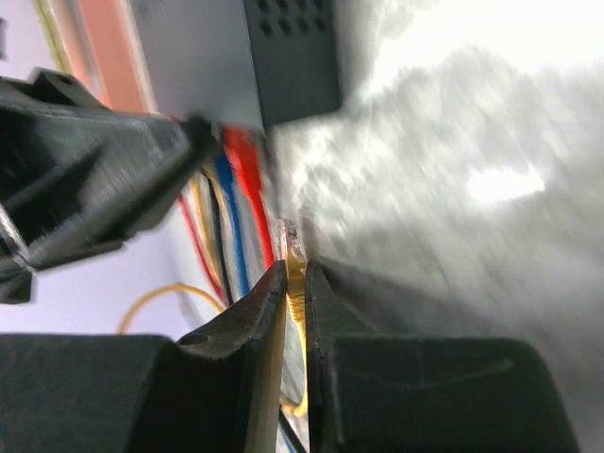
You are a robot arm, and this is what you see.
Q1. How far do you reckon pixel (315,139) is from pixel (435,46) in cm?
A1. about 5.5 cm

Q2. How far do you reckon pixel (299,143) is from pixel (171,150) in cm?
A2. about 4.9 cm

Q3. How far do you reckon pixel (158,315) is from pixel (459,205) in cm?
A3. about 78.1 cm

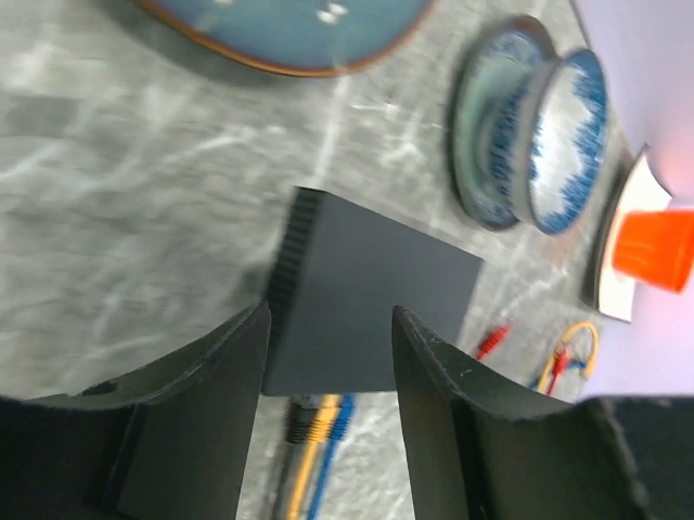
Q4. How far do you reckon pixel (36,127) is from pixel (240,154) in cm?
A4. about 7.4 cm

Q5. How far do you reckon pixel (677,212) is from pixel (538,325) in cm?
A5. about 26.1 cm

Q6. How far do you reckon pixel (247,39) is from pixel (183,315) in cm?
A6. about 11.5 cm

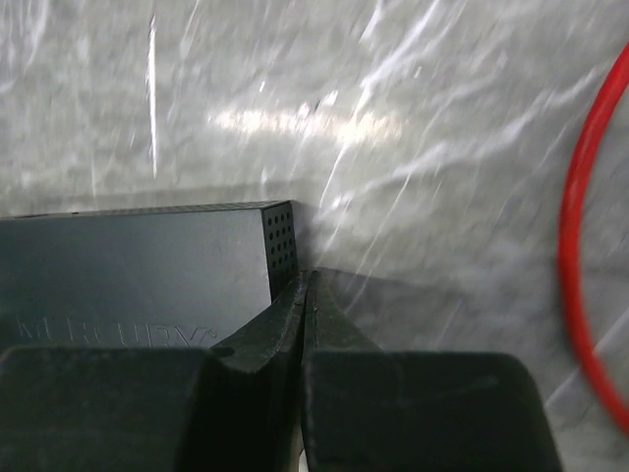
Q7. How far do you reckon pixel (21,22) is from pixel (195,329) in cm?
A7. about 16.6 cm

Q8. How far do you reckon pixel (607,345) is from pixel (502,29) in cm?
A8. about 10.4 cm

Q9. How far do you reckon pixel (278,300) is from pixel (533,175) in cm?
A9. about 8.8 cm

